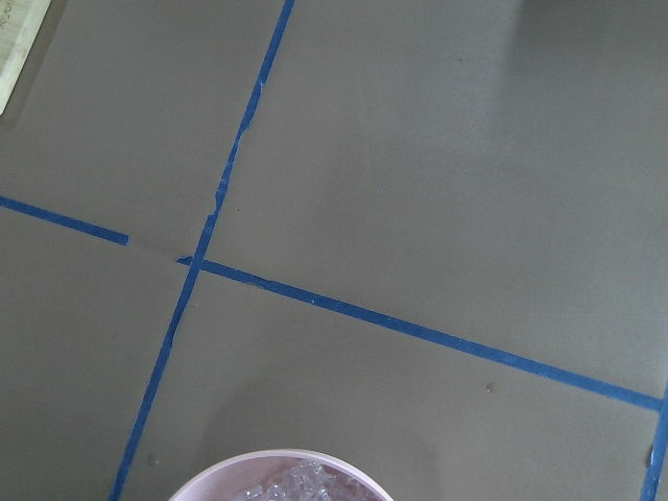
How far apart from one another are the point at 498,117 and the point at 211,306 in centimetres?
30.3

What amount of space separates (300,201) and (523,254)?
0.197m

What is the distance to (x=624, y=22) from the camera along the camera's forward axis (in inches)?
16.54

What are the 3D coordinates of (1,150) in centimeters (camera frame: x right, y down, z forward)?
(-33.9, -10.0, 48.8)

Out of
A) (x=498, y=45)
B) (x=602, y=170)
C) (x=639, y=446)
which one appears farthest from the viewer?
(x=498, y=45)

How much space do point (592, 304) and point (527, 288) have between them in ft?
0.167

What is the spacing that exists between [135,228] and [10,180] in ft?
0.483

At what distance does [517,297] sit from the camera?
1.300ft

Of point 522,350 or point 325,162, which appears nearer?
point 522,350

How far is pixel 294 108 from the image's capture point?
0.450m

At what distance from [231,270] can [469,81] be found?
0.892ft

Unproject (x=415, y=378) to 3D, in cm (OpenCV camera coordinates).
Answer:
(6.6, 10.7, 39.7)

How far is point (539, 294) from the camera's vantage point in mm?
394

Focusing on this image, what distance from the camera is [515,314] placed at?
0.394 m

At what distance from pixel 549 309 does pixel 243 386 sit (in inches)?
10.35

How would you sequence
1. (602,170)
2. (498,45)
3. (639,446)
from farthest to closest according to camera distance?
(498,45)
(602,170)
(639,446)

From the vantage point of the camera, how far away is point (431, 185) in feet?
1.380

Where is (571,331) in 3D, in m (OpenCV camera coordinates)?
(0.189, 0.066, 0.386)

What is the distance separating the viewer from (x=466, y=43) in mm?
437

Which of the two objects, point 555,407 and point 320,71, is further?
point 320,71

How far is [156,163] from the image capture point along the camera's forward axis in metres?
0.461

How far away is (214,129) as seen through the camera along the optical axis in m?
0.458

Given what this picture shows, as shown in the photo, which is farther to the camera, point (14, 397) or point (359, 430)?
point (14, 397)
